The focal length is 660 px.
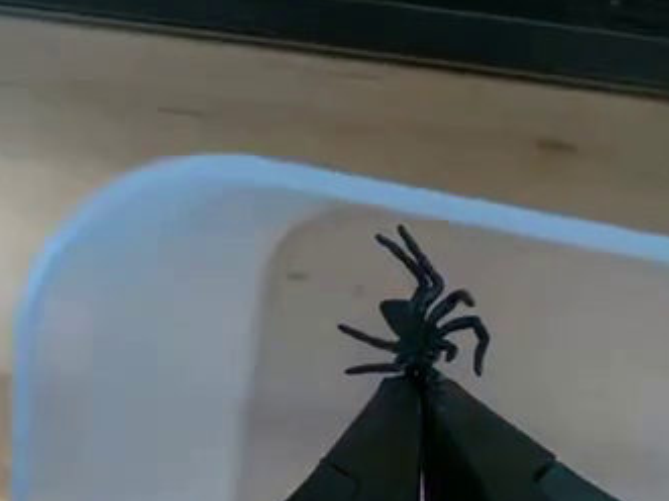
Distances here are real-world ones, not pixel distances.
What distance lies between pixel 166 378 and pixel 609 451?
87 millimetres

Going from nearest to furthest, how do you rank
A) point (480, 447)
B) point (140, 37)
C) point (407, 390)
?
1. point (480, 447)
2. point (407, 390)
3. point (140, 37)

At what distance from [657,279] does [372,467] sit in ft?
0.234

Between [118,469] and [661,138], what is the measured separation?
12.1 centimetres

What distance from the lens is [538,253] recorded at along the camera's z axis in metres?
0.116

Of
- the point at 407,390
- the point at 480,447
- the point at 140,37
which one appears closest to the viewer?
the point at 480,447

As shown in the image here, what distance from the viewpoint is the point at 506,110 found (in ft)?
0.370

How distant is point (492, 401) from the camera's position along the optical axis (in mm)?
121

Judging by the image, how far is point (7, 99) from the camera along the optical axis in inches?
4.86

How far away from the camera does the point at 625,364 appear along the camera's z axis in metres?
0.117

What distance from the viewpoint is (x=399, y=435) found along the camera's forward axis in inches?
3.15

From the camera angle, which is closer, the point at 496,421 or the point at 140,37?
the point at 496,421

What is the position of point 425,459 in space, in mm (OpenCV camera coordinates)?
(12, 28, 86)

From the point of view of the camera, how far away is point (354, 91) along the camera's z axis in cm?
11.6

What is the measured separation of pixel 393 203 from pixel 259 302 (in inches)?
1.23

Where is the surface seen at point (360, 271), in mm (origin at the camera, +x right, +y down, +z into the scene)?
(5, 4, 121)

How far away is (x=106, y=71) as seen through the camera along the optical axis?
12.0cm

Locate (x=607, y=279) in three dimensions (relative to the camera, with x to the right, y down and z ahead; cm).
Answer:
(4.9, 0.5, 11.5)

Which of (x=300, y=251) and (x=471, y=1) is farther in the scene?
(x=300, y=251)

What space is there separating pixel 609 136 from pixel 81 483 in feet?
0.404

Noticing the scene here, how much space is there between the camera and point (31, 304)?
0.130 m

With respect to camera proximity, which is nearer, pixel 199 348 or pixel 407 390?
pixel 407 390

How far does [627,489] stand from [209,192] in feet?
0.320
